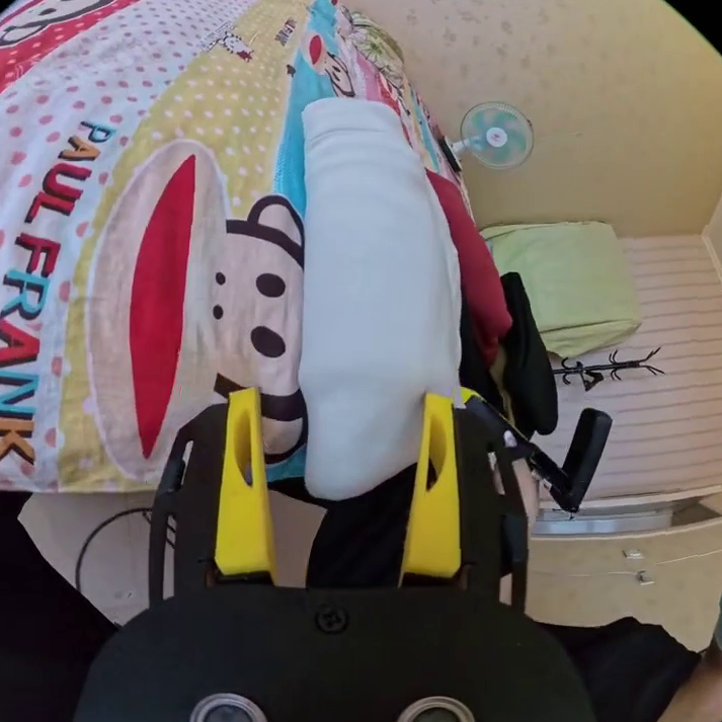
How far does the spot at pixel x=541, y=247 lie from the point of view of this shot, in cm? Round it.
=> 252 cm.
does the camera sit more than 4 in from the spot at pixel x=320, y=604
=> No.
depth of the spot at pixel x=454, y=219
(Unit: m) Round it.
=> 0.64 m.
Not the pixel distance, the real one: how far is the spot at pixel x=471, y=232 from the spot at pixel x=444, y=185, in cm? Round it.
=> 17 cm.
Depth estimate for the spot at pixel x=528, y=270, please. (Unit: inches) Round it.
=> 102 in.
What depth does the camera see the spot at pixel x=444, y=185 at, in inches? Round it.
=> 27 in.
